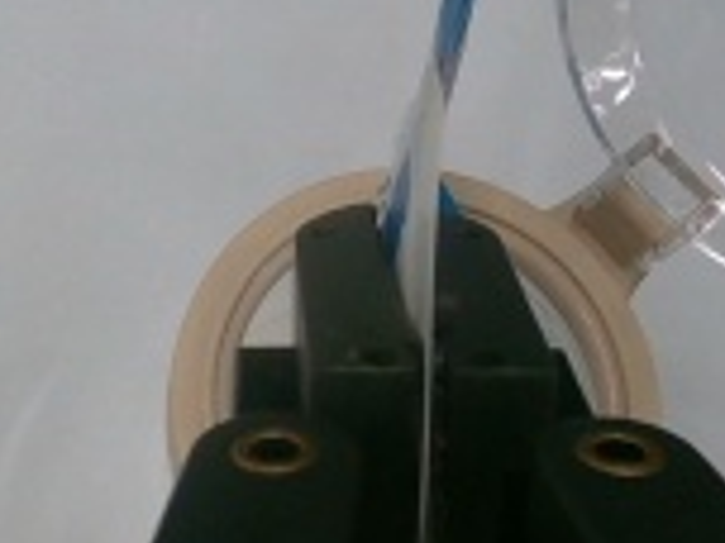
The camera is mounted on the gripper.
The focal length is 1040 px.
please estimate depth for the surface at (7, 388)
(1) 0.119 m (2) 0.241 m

2

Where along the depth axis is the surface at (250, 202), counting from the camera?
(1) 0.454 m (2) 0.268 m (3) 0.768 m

2

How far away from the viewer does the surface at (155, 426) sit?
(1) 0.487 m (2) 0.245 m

2

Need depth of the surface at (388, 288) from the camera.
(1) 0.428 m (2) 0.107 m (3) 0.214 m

2

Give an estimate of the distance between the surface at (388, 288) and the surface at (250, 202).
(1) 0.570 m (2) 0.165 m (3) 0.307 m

2

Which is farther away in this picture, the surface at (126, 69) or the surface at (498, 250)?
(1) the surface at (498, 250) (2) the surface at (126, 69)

2

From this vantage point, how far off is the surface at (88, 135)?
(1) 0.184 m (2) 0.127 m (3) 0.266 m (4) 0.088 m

3

